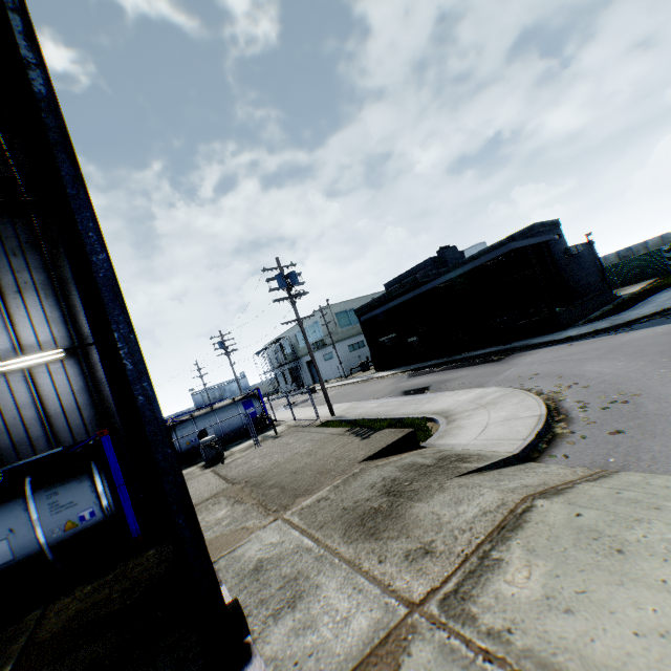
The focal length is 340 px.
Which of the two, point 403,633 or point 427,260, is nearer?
point 403,633

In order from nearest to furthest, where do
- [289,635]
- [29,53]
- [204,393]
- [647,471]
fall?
1. [289,635]
2. [29,53]
3. [647,471]
4. [204,393]

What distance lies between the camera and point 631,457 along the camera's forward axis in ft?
19.4

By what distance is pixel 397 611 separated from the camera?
356cm

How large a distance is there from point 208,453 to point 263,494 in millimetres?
11567

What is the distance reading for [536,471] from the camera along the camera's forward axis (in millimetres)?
6152

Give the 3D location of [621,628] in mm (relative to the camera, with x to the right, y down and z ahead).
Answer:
(2242, 2300, 2633)

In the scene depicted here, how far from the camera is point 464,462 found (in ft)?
23.0

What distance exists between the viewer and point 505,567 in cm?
362

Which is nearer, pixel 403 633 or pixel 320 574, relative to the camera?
pixel 403 633

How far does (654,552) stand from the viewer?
3170 millimetres

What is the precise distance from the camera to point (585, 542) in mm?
3566

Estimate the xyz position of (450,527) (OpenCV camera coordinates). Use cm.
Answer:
(159, 266, 463)

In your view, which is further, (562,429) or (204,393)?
(204,393)

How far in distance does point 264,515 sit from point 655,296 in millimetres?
25042

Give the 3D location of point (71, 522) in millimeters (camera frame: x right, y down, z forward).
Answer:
(-6490, 4606, 8258)

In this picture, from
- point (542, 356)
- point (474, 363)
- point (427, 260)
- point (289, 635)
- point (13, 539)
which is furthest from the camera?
point (427, 260)

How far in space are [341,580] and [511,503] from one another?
254 centimetres

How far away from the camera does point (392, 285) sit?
35.1 m

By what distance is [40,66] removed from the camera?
4098 millimetres

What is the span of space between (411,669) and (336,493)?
4.36 m

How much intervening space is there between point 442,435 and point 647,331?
35.3 feet

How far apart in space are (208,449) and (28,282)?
1175 cm
